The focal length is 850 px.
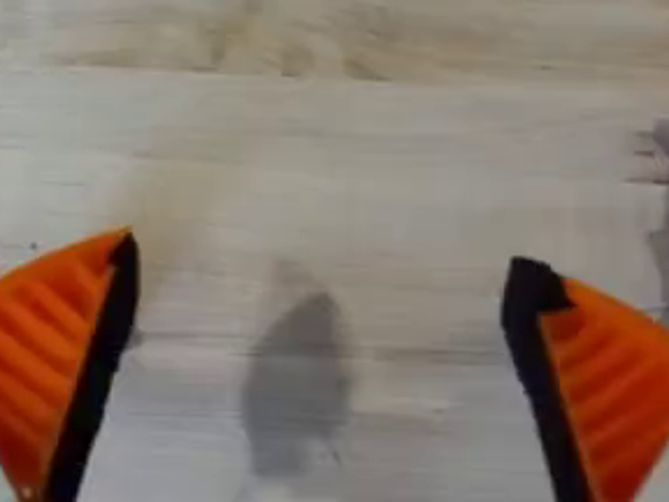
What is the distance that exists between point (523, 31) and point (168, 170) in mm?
191

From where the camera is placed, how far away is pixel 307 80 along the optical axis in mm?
424

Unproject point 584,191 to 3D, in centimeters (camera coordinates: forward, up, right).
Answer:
(41.2, 2.9, 12.0)

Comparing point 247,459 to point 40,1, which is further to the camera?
point 40,1

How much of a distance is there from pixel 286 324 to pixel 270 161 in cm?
8.0

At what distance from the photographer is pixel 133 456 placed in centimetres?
39.6

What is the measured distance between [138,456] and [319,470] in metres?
0.084

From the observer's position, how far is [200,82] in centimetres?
42.5

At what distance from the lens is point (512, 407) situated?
0.396m

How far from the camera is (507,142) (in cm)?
41.7

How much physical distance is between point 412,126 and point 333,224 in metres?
0.063

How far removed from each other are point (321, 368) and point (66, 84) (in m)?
0.193

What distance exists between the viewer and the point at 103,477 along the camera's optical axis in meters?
0.395

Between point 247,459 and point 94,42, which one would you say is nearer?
point 247,459

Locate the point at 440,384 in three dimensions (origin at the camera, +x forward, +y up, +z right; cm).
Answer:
(39.8, -6.2, 4.9)

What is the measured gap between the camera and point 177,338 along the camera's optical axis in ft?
1.326

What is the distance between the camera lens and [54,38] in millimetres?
431

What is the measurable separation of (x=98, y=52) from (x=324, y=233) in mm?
150

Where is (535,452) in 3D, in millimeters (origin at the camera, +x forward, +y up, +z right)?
(393, -91, 91)

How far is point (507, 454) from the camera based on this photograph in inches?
15.46
